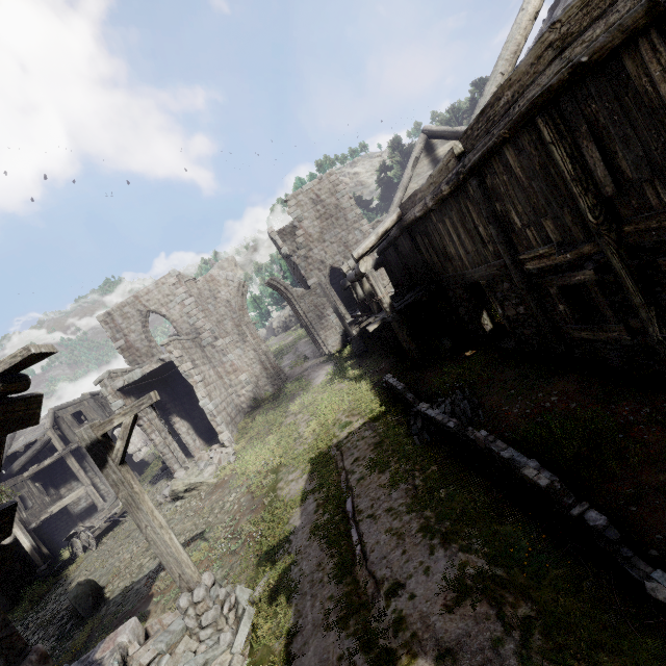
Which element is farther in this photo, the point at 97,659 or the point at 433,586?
the point at 97,659

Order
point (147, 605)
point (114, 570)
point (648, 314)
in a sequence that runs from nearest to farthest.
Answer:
point (648, 314) → point (147, 605) → point (114, 570)

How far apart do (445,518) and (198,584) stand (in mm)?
4707

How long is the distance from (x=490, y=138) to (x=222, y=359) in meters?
20.1

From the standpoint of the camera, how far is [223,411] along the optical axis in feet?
62.0

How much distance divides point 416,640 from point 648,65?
7464mm

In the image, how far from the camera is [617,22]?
3750mm

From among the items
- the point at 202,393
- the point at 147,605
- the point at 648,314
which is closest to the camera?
the point at 648,314

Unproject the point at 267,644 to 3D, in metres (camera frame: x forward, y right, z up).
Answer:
(5.59, -1.09, -5.23)

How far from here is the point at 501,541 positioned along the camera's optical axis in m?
4.93

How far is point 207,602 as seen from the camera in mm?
6004

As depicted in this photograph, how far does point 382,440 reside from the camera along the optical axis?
30.8 feet

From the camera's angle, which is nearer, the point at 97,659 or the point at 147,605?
the point at 97,659

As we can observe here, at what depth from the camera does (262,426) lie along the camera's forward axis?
17.7 meters

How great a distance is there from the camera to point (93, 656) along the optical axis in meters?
6.50

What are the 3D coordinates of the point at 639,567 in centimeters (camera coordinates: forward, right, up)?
(366, 336, -258)

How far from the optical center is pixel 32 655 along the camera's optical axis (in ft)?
15.0

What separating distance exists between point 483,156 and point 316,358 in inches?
750

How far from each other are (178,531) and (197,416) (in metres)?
11.1

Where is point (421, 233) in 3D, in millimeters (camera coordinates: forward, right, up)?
(11391, 3043, 3399)

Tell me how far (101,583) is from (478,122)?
59.8ft

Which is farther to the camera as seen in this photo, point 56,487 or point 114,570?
point 56,487

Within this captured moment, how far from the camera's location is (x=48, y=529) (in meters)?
22.5
